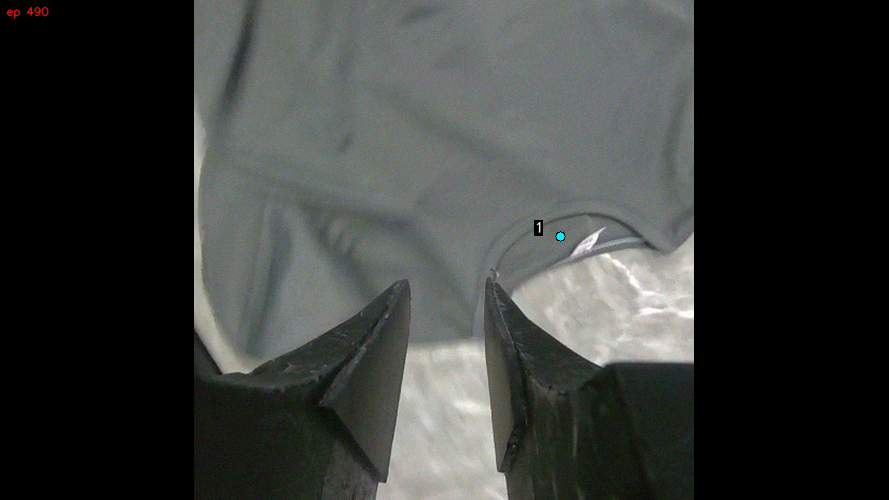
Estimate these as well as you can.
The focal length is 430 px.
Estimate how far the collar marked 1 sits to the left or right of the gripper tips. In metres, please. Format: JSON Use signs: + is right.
{"right_m": 0.084}
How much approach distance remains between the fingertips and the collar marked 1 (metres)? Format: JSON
{"estimate_m": 0.139}
